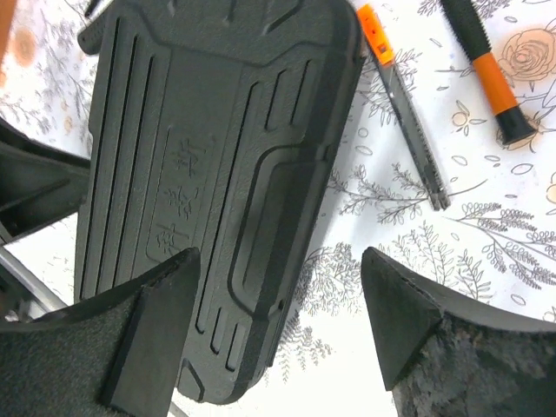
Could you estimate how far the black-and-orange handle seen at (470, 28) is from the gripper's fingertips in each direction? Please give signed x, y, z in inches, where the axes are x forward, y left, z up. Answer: (1.1, -4.0, 4.6)
